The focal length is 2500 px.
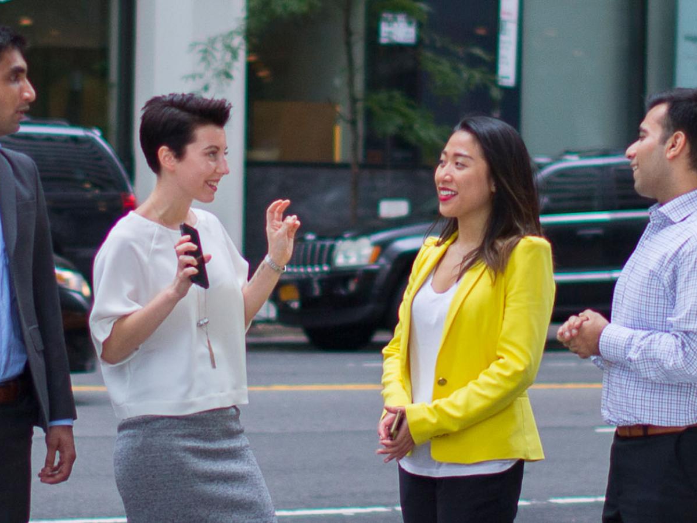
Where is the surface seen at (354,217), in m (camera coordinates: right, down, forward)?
(0.07, -0.57, 32.03)

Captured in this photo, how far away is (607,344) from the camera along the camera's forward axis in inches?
257

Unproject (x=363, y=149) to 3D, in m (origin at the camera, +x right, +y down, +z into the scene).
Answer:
(0.21, -1.61, 36.03)

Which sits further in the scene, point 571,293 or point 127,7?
point 127,7

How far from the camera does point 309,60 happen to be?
36.1 metres

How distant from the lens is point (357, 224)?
2686 cm

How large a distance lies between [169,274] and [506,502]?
43.2 inches

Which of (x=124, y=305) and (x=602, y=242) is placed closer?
(x=124, y=305)

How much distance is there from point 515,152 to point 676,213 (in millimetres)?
543

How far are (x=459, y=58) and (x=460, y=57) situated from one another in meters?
0.06

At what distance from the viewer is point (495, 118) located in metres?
7.11

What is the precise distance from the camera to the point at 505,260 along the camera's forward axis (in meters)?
6.72

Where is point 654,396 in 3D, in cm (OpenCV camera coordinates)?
(80, 35, 652)

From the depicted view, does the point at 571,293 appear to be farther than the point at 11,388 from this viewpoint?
Yes

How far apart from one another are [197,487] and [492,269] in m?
0.98

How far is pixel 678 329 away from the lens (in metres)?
6.37

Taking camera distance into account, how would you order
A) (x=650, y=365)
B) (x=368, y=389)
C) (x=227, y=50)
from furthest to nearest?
1. (x=227, y=50)
2. (x=368, y=389)
3. (x=650, y=365)

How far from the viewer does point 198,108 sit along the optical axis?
270 inches

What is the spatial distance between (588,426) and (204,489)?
1107 centimetres

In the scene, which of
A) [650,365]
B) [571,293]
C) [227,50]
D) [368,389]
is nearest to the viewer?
[650,365]

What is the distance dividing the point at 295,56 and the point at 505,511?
29450mm

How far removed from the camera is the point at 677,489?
6.47 metres

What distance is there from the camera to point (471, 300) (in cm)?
669
